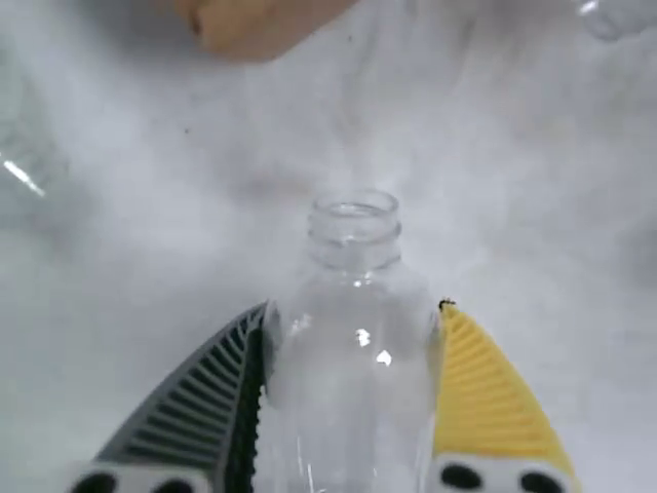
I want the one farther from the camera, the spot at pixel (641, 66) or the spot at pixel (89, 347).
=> the spot at pixel (89, 347)
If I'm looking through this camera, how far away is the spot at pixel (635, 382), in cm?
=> 13.6 centimeters
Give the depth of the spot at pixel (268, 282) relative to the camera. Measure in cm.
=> 13.1 centimeters
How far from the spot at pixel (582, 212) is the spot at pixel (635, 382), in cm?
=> 5.7 centimeters
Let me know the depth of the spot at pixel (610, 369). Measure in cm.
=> 13.5 centimeters
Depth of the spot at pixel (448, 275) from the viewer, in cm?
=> 12.7 centimeters
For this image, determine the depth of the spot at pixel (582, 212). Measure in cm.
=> 12.0 centimeters
